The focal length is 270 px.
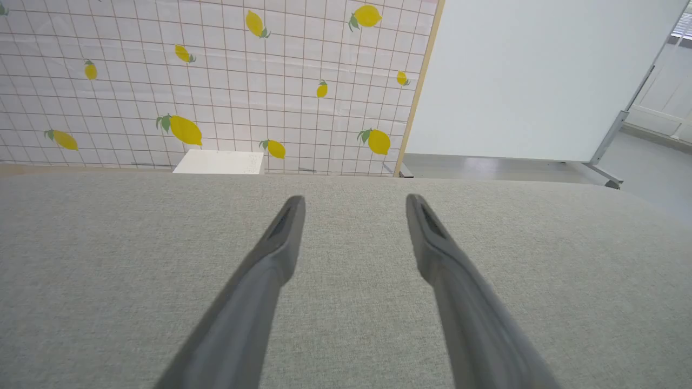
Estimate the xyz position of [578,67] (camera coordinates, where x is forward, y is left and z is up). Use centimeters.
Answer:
(102.4, -95.4, 47.2)

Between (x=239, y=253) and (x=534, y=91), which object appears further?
(x=534, y=91)

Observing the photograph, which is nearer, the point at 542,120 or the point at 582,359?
the point at 582,359

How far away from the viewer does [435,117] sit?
1055mm

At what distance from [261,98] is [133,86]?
32.6cm

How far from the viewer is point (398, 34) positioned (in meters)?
0.709

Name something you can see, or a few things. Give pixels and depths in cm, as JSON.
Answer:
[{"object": "lemon-patterned wall", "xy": [217, 81], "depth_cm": 70.1}]

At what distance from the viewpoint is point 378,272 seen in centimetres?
22.7

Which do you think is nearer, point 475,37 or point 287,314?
point 287,314

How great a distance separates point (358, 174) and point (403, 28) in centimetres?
45.6

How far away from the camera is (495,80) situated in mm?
1006

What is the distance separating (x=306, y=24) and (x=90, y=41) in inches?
20.42

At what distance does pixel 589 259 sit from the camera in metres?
0.278

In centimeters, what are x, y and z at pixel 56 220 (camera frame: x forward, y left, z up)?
(23.5, 27.0, -3.5)

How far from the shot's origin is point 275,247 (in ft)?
0.257

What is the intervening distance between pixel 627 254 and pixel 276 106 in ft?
2.544

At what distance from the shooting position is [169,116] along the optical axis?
0.730 metres

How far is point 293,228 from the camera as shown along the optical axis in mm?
87
